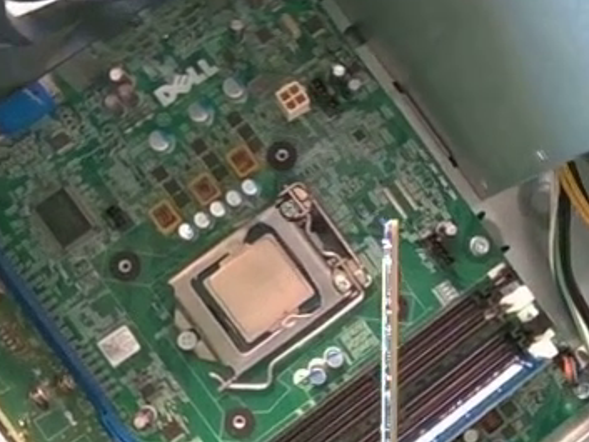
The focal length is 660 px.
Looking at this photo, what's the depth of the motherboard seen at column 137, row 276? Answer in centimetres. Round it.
about 26 cm
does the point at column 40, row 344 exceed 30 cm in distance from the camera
no
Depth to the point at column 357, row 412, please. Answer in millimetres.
about 254 mm
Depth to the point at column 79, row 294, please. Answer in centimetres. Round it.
about 26 cm
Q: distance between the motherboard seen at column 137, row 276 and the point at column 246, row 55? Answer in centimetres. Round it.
about 10 cm
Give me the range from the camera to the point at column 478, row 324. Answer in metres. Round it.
about 0.26 m
